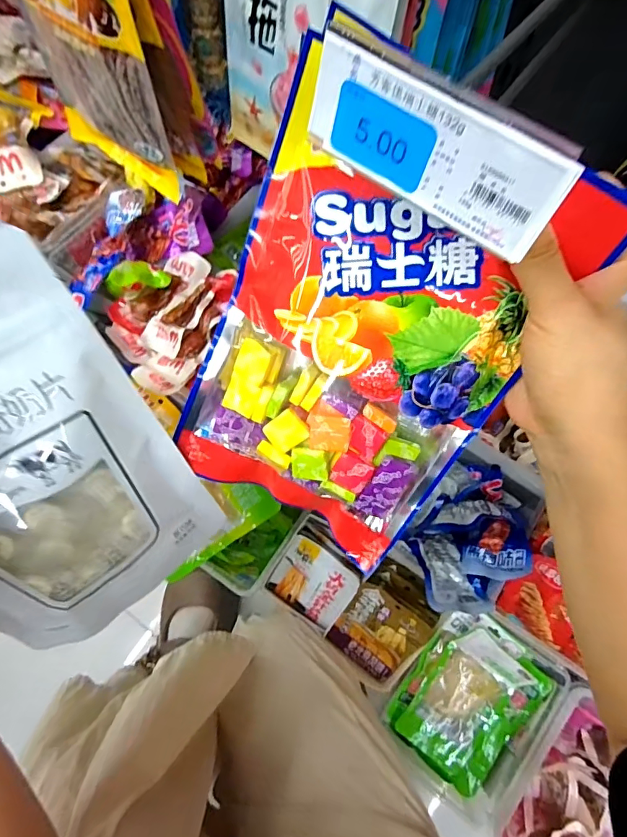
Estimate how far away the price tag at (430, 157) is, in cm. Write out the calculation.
Endpoints: (316, 80), (555, 213)
Physical span ≈ 10.4 cm
Span in pixels = √((555 - 316)² + (213 - 80)²) = 274 px
Focal length ≈ 460 px
Distance = focal length × physical span / span in pixels = 460 × 10.4 / 274 = 17.5 cm
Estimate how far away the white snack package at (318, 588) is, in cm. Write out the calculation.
Endpoints: (281, 557), (348, 606)
Physical span ≈ 10.8 cm
Span in pixels = √((348 - 281)² + (606 - 557)²) = 83 px
Distance = focal length × physical span / span in pixels = 460 × 10.8 / 83 = 59.9 cm
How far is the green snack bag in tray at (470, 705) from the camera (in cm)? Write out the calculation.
Endpoints: (518, 641), (424, 763)
Physical span ≈ 18.2 cm
Span in pixels = √((518 - 424)² + (763 - 641)²) = 154 px
Distance = focal length × physical span / span in pixels = 460 × 18.2 / 154 = 54.4 cm
